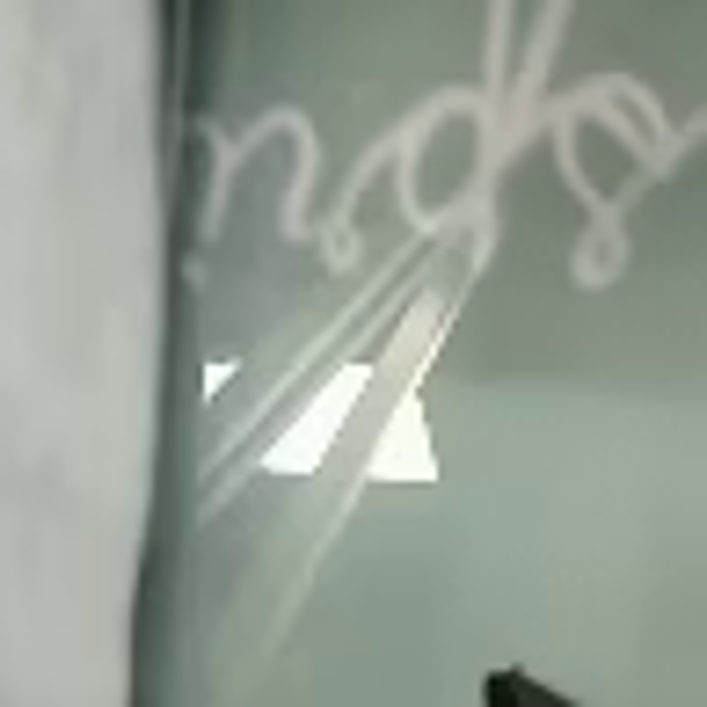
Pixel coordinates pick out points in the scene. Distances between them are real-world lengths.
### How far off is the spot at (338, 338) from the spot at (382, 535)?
1 inch

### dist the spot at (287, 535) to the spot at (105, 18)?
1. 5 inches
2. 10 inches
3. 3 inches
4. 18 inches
3

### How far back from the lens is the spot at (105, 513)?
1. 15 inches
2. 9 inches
2

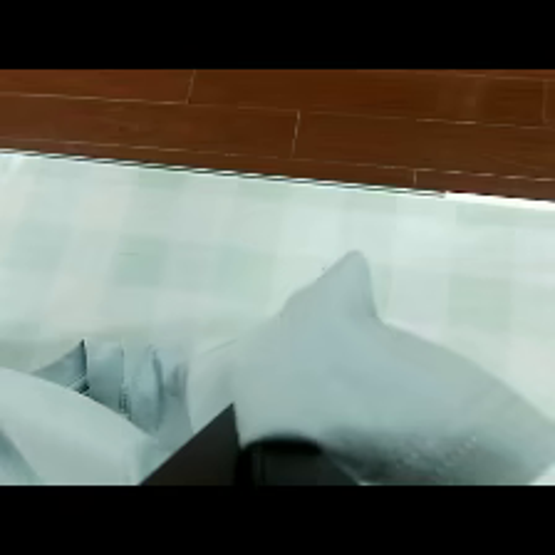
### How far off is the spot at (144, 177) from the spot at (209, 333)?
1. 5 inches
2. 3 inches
1

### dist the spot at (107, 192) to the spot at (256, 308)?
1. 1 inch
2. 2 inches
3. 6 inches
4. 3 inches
3

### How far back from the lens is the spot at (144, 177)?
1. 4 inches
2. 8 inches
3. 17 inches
3

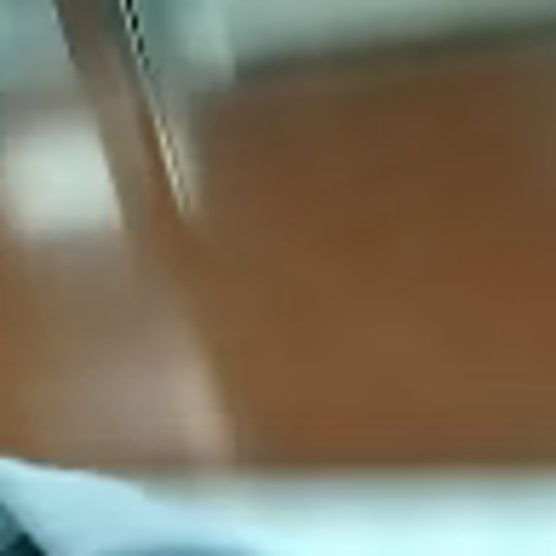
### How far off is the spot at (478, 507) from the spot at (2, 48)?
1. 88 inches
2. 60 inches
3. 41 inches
1

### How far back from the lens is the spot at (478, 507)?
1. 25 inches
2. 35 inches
2

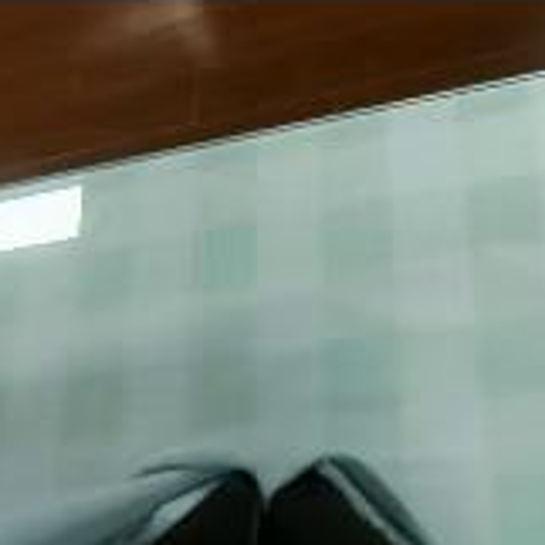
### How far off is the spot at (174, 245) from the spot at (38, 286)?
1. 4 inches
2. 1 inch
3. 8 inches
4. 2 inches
1

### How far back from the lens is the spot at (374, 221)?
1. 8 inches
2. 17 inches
2

